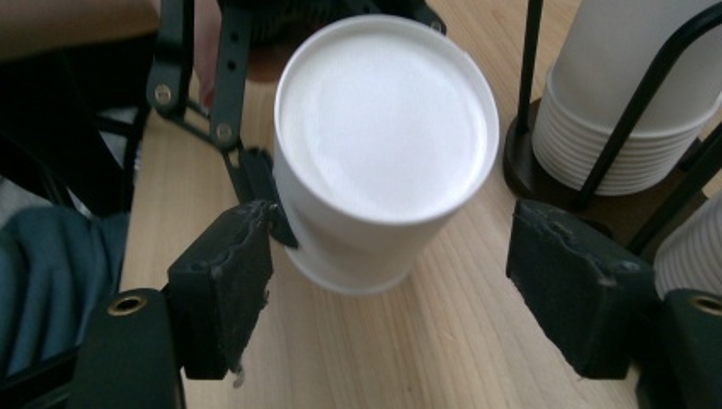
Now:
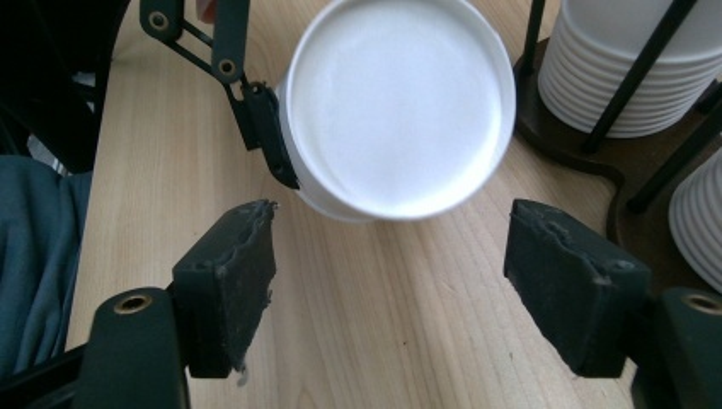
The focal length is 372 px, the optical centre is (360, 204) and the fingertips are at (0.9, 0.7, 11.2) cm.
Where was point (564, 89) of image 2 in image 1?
[554, 152]
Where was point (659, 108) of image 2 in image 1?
[640, 171]
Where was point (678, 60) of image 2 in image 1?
[651, 135]
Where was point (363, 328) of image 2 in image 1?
[371, 373]
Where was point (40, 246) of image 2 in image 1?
[78, 287]
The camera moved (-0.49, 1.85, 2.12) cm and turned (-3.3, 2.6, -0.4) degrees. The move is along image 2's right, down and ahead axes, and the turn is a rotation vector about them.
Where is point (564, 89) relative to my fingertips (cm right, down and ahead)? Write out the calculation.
Same point in image 1: (554, 152)
Lens distortion: small
Without the rotation = (554, 152) rotated by (3.3, -2.6, 0.4) degrees = (535, 133)
Parallax in y = 133 − 89 = 44 px
Pixels from centre = 133 − 204 = -71 px
Depth = (focal length × move down − pixels from centre × move ahead) / parallax = (372 × 1.85 − (-71) × 2.12) / 44 = (688.2 − (-150.52)) / 44 = 838.72 / 44 = 19.1 cm
Right of the camera = (x − centre x) × depth / focal length = (564 − 360) × 19.1 / 372 = 10.5 cm
Down from the camera = (y − centre y) × depth / focal length = (89 − 204) × 19.1 / 372 = -5.9 cm
Offset = (right, down, depth) − fingertips = (10.5, -5.9, 19.1) − (0.9, 0.7, 11.2) = (9.6, -6.6, 7.9) cm
Between the fingers? no
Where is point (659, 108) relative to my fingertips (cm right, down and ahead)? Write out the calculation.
Same point in image 1: (640, 171)
Lens distortion: small
Without the rotation = (640, 171) rotated by (3.3, -2.6, 0.4) degrees = (616, 153)
Parallax in y = 153 − 108 = 45 px
Pixels from centre = 153 − 204 = -51 px
Depth = (focal length × move down − pixels from centre × move ahead) / parallax = (372 × 1.85 − (-51) × 2.12) / 45 = (688.2 − (-108.12)) / 45 = 796.32 / 45 = 17.7 cm
Right of the camera ≈ 14.4 cm
Down from the camera ≈ -4.6 cm
Offset = (right, down, depth) − fingertips = (14.4, -4.6, 17.7) − (0.9, 0.7, 11.2) = (13.5, -5.3, 6.5) cm
Between the fingers? no
